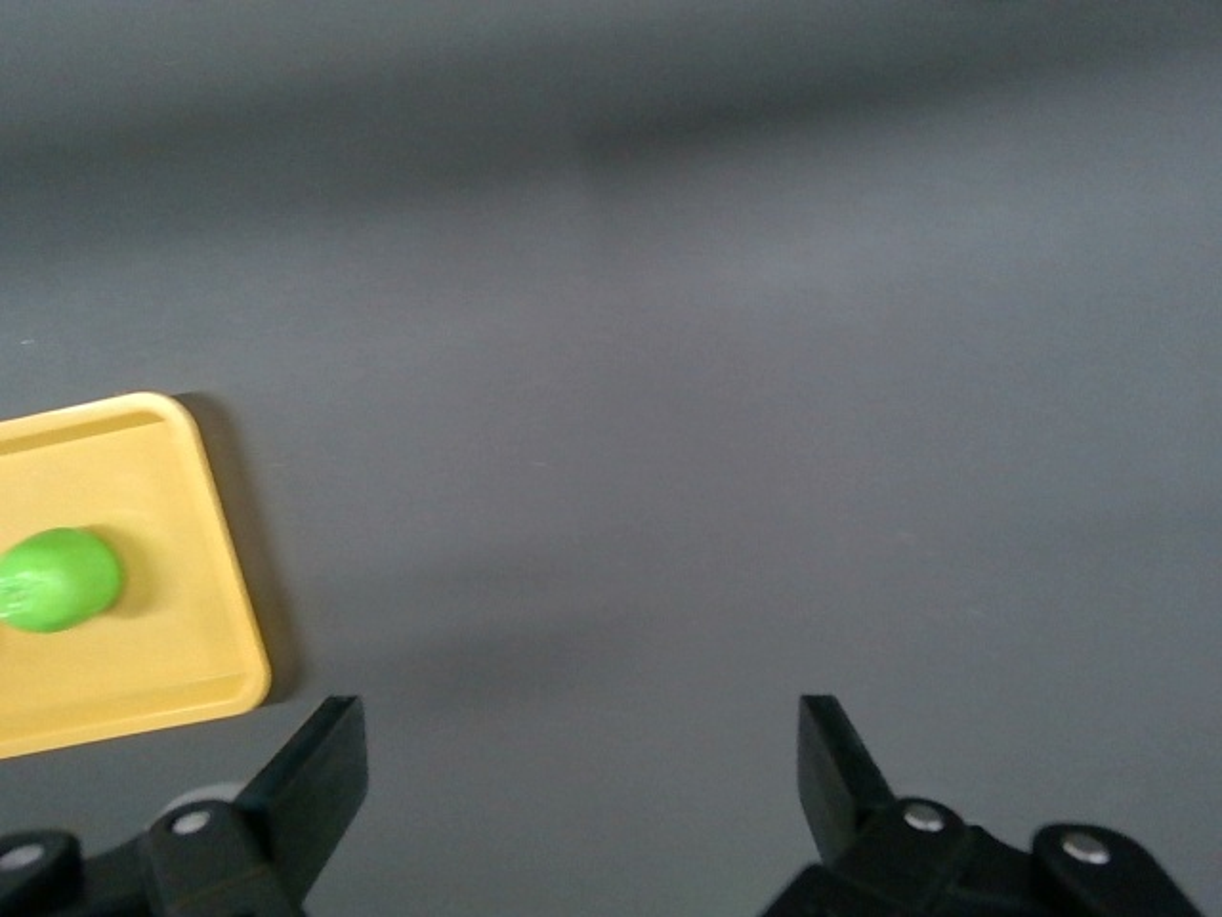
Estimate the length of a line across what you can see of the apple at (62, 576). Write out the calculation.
Real span ~ 7.9 cm
Edge pixels: (62, 528), (62, 629)
Span in the image = 629 - 528 = 101 px
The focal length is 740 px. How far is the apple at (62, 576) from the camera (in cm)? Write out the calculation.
Distance = focal length * real span / span in the image = 740 * 7.9 / 101 = 57.9 cm
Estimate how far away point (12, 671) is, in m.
0.625
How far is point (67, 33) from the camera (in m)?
0.534
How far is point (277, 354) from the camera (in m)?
0.571
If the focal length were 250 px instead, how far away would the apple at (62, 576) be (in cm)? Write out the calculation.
Distance = focal length * real span / span in the image = 250 * 7.9 / 101 = 19.6 cm
